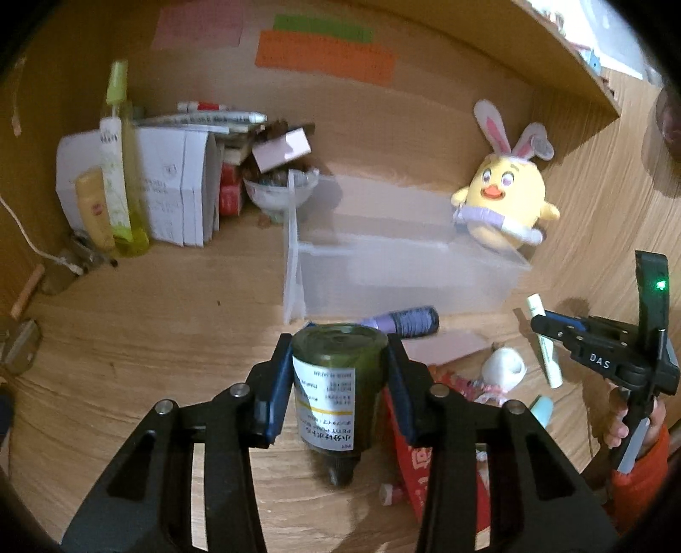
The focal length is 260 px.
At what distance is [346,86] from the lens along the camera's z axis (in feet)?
1.055

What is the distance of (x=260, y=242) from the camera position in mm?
300

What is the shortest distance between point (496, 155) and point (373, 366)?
0.452 metres

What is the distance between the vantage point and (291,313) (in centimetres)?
21.3

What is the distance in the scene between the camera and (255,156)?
298mm

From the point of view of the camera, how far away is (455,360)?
21.3 centimetres

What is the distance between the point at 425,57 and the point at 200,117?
1.150 ft

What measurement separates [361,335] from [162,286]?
20.9cm

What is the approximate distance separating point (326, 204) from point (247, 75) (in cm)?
23.7

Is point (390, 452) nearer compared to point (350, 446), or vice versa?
point (350, 446)

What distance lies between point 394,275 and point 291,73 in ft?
1.074

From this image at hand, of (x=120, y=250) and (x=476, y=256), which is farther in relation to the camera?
(x=476, y=256)

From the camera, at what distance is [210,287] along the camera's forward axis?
0.227 m

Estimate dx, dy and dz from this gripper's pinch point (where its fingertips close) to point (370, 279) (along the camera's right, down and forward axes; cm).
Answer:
(2.4, -3.1, 7.1)

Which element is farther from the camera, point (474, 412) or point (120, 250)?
point (120, 250)

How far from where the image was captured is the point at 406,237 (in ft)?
1.226

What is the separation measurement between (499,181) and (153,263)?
504mm

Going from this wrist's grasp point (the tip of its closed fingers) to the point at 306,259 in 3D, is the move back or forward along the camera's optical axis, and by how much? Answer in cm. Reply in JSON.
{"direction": "forward", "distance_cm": 4.5}

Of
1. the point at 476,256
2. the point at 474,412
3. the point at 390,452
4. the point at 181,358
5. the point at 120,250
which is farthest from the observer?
the point at 476,256

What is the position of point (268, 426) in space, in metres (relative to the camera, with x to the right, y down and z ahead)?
(-0.021, 0.044, 0.065)

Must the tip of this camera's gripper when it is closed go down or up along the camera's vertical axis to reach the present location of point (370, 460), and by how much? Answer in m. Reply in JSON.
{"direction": "down", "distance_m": 0.083}

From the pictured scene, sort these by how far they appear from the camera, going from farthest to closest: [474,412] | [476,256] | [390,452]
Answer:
[476,256] → [390,452] → [474,412]

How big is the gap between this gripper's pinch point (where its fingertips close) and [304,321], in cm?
9.5

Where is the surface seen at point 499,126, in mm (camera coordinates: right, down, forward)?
(290, -269, 354)

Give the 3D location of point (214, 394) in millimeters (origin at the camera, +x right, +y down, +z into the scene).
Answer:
(-86, 82, 150)

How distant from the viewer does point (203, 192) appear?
23.3 cm

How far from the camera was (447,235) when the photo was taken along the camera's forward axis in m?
0.384
